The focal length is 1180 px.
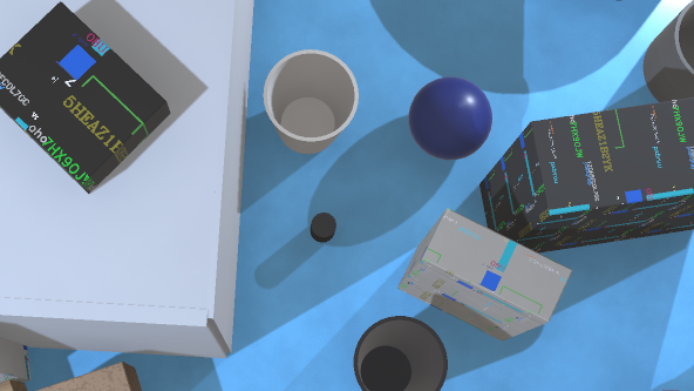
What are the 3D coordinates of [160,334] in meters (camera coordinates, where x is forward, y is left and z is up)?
(0.726, 0.116, -0.086)

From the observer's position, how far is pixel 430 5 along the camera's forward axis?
1003 mm

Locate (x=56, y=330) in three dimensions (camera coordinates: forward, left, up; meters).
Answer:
(0.741, 0.185, -0.086)

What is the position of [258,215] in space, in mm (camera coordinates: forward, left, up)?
(958, 72, -16)

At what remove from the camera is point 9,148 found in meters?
0.67

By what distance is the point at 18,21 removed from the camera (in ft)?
2.25

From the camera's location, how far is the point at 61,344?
874 millimetres

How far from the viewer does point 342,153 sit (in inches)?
38.30

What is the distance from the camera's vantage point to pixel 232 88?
729mm

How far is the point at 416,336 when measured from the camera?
34.19 inches

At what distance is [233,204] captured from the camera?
0.83m

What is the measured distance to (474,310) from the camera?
2.890 ft
